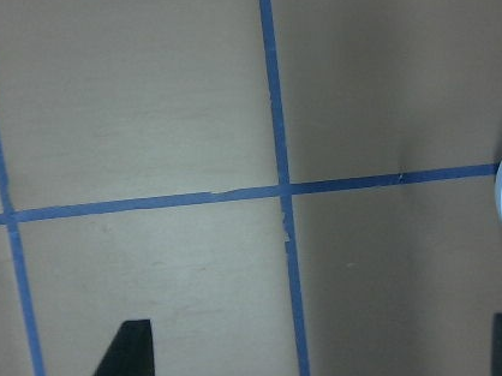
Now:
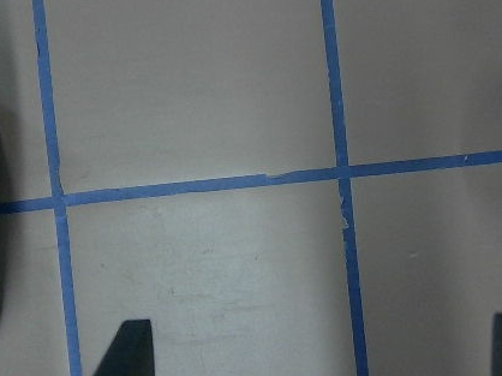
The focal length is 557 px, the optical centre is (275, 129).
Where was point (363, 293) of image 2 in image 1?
[302, 298]
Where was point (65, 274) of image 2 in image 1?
[21, 285]
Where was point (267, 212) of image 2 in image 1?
[212, 227]
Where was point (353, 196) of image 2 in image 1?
[294, 212]
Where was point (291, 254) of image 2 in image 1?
[236, 264]
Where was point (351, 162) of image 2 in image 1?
[292, 181]
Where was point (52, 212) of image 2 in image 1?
[4, 227]
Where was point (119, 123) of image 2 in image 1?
[65, 144]
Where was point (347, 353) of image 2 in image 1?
[288, 350]
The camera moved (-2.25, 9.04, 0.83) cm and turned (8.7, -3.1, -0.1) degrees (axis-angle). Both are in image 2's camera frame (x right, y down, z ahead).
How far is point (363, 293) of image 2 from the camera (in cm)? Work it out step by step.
Match in image 1: (302, 298)
Lens distortion: small
With the camera's turn undone = (302, 298) rotated by (-8.7, 3.1, 0.1) degrees = (335, 397)
Disparity in y = 397 - 293 = 104 px
Pixels from centre = 397 - 129 = 268 px
Depth = (focal length * move down - pixels from centre * move ahead) / disparity = (557 * 9.04 - 268 * 0.83) / 104 = (5035.28 - 222.44) / 104 = 4812.84 / 104 = 46.3 cm
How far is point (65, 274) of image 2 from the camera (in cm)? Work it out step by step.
Match in image 1: (21, 285)
Lens distortion: small
With the camera's turn undone = (21, 285) rotated by (-8.7, 3.1, 0.1) degrees = (43, 376)
Disparity in y = 376 - 274 = 102 px
Pixels from centre = 376 - 129 = 247 px
Depth = (focal length * move down - pixels from centre * move ahead) / disparity = (557 * 9.04 - 247 * 0.83) / 102 = (5035.28 - 205.01) / 102 = 4830.27 / 102 = 47.4 cm
